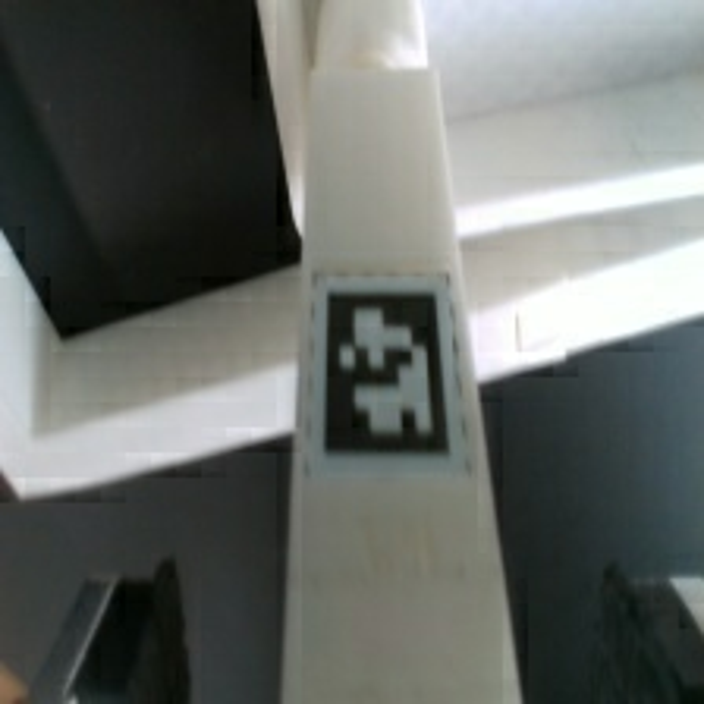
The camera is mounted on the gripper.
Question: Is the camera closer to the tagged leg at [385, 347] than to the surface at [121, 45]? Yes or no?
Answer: yes

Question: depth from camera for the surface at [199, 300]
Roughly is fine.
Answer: 20 centimetres

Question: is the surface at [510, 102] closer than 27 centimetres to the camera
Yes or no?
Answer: yes

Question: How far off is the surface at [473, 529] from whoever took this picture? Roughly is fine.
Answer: 7 centimetres

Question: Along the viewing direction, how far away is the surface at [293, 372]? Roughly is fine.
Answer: 18 centimetres

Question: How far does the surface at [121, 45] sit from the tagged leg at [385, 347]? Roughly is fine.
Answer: 12 centimetres

